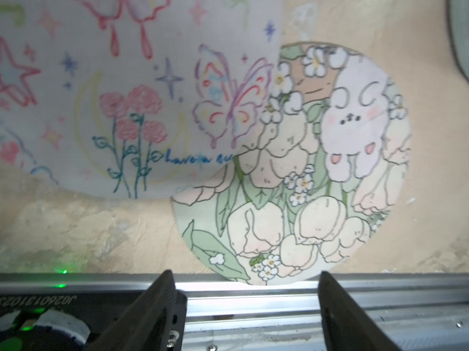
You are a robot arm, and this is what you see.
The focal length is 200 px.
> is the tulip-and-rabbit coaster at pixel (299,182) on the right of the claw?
Yes.
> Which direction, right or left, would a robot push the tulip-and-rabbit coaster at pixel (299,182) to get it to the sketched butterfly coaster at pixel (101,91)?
Left.
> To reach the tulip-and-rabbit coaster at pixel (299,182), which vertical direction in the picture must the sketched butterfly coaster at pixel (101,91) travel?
Down.
